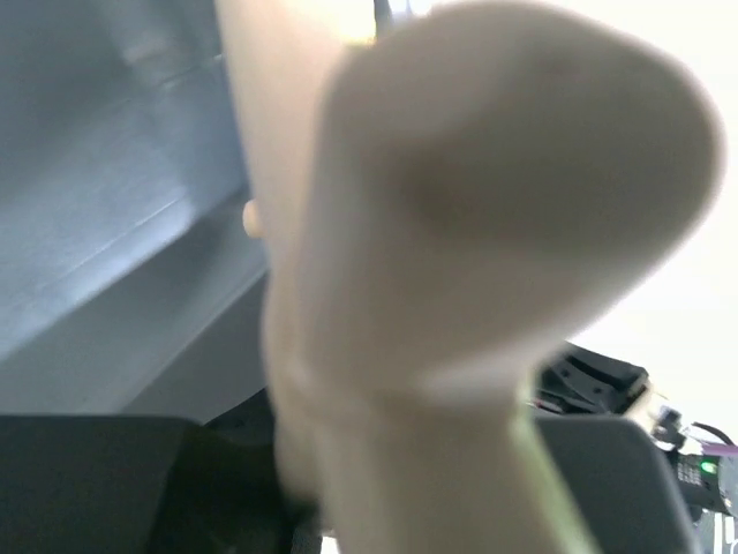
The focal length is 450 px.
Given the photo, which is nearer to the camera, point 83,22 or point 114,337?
point 83,22

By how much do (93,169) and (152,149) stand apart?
0.128 feet

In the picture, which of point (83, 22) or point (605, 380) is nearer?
point (83, 22)

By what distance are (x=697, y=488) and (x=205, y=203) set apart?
0.454m

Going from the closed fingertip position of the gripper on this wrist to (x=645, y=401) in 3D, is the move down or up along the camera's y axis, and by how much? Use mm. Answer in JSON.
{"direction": "down", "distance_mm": 85}

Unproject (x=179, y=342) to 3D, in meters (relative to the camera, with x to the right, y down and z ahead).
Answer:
(-0.135, 0.043, 0.320)

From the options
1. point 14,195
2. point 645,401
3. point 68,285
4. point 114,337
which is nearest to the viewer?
point 14,195

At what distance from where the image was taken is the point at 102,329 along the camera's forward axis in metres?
0.275

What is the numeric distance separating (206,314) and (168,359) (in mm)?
43

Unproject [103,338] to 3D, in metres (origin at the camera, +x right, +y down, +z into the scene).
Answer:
(-0.163, 0.035, 0.276)

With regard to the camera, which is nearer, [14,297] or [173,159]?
[14,297]

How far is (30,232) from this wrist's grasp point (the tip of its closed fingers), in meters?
0.198

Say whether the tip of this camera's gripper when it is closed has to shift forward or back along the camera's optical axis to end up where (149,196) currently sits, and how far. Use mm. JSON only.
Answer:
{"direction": "forward", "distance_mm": 138}

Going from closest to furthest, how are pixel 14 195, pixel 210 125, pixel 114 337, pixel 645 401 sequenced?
pixel 14 195 → pixel 114 337 → pixel 210 125 → pixel 645 401

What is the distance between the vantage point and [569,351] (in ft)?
1.435

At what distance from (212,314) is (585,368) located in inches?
13.23

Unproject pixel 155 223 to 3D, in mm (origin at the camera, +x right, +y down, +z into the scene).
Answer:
(-140, -38, 294)

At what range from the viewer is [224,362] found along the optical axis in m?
0.357

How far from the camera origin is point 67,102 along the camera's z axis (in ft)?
0.790

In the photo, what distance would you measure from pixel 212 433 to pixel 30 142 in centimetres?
26.6

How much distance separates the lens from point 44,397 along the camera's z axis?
25.5 cm

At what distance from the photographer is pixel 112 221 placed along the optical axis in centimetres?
27.0

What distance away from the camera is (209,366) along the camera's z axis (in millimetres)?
345

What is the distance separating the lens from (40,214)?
0.783 feet

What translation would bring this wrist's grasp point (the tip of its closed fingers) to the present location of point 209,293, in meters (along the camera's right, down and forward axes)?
(-0.114, -0.007, 0.190)

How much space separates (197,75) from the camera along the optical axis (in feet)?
0.994

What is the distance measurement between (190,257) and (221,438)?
0.306 m
